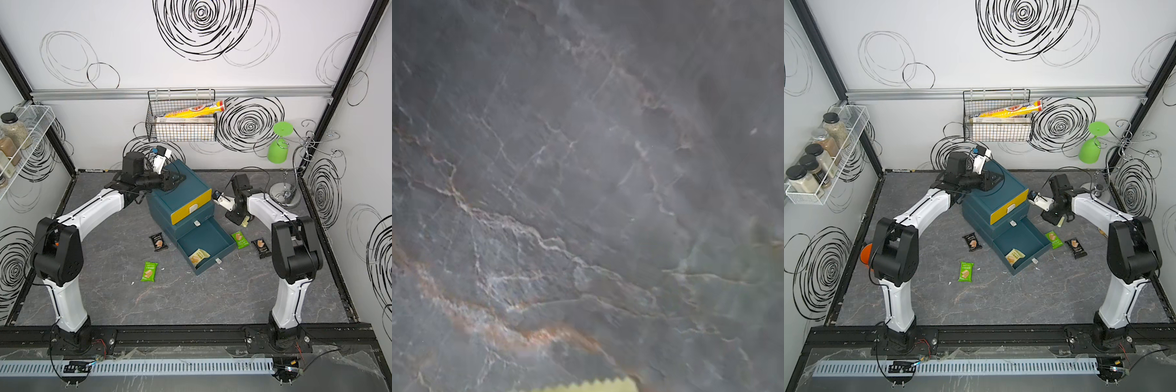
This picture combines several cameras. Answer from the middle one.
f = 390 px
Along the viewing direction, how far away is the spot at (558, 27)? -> 153mm
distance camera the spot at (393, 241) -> 131mm
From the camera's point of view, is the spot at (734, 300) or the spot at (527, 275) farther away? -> the spot at (734, 300)
